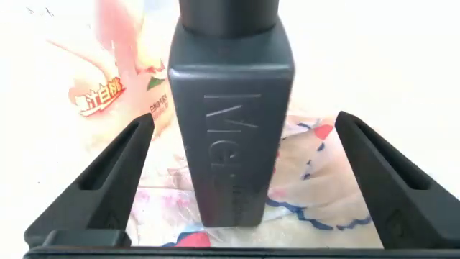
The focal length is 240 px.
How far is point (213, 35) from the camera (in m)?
0.062
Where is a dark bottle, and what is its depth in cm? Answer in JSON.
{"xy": [231, 71], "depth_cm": 5.5}
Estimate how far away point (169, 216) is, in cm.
13.7
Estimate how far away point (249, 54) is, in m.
0.058
